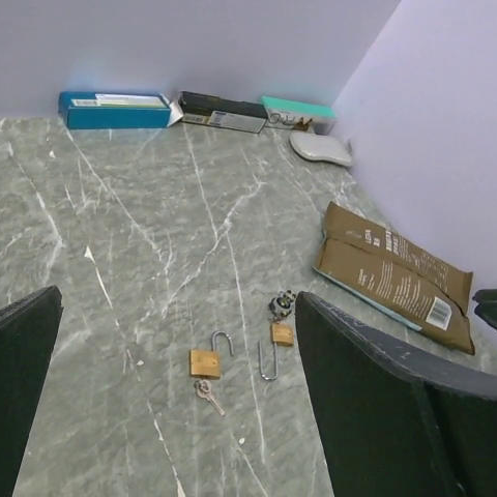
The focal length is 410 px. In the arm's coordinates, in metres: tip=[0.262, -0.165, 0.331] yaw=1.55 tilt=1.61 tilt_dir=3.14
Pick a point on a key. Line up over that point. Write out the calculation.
Key: at (202, 385)
Going straight down, the gripper lands at: (78, 483)
Offset right in the image ≈ 0.121 m
Offset up in the image ≈ 0.113 m
Image right, in the arm's axes = (cos(yaw), sin(yaw)) = (cos(1.55), sin(1.55)) = (0.021, 1.000)
Image up, in the arm's axes = (-sin(yaw), cos(yaw)) = (-1.000, 0.021)
Move = offset right × image right + offset up × image up = 0.121 × (0.021, 1.000) + 0.113 × (-1.000, 0.021) = (-0.110, 0.123) m
Target = tip + move = (0.262, -0.165) + (-0.110, 0.123) = (0.152, -0.042) m
Length of the move = √((-0.110)² + 0.123²) = 0.165 m
Lined up before the move (within 0.02 m)? 0.165 ≥ 0.02, so no
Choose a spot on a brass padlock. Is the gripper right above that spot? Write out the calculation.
Brass padlock: at (205, 361)
Going straight down, the gripper lands at: (78, 483)
Offset right in the image ≈ 0.121 m
Offset up in the image ≈ 0.139 m
Image right, in the arm's axes = (cos(yaw), sin(yaw)) = (cos(1.55), sin(1.55)) = (0.021, 1.000)
Image up, in the arm's axes = (-sin(yaw), cos(yaw)) = (-1.000, 0.021)
Move = offset right × image right + offset up × image up = 0.121 × (0.021, 1.000) + 0.139 × (-1.000, 0.021) = (-0.136, 0.124) m
Target = tip + move = (0.262, -0.165) + (-0.136, 0.124) = (0.126, -0.041) m
Length of the move = √((-0.136)² + 0.124²) = 0.184 m
Lined up (within 0.02 m)? 0.184 ≥ 0.02, so no
